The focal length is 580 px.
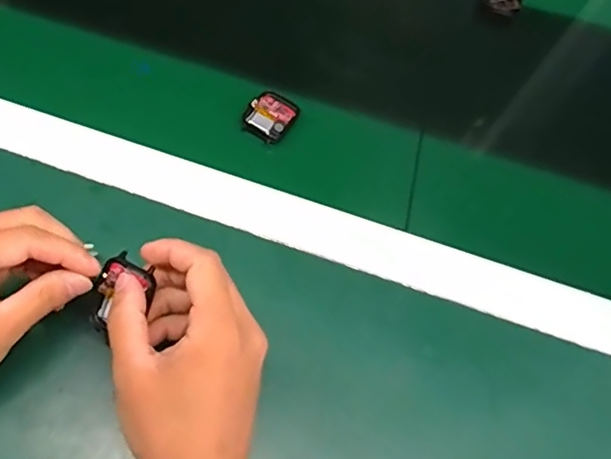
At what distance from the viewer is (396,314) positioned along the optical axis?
0.42m

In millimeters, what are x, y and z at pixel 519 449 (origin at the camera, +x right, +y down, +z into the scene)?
(122, 126, 394)

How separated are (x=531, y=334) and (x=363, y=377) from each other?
12.6 cm

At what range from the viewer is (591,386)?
42.5cm

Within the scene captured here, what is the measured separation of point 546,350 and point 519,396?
4.1 centimetres

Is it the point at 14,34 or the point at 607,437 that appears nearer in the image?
the point at 607,437

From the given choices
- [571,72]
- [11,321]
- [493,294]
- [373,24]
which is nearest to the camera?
[11,321]

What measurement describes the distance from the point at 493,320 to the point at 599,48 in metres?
0.48

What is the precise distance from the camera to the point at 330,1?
88.1 centimetres

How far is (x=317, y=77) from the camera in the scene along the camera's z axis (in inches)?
37.80

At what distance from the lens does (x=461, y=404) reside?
1.308 feet

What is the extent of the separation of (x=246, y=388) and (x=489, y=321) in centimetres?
20.0

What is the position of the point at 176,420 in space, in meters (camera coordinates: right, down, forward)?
(-0.063, 0.088, 0.285)

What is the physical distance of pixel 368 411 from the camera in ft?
1.27

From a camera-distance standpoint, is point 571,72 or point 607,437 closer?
point 607,437

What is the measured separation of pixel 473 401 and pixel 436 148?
0.20 meters

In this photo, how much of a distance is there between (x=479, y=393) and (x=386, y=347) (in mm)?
61

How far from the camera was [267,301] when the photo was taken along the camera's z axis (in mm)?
410

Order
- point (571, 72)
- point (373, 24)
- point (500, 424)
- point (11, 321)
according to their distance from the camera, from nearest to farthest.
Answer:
point (11, 321)
point (500, 424)
point (571, 72)
point (373, 24)

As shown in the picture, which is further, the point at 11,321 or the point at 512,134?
the point at 512,134

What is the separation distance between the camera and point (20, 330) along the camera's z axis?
1.012ft

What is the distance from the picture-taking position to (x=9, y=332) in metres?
0.30

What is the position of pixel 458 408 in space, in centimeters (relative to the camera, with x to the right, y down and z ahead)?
(9.0, 10.6, 39.7)
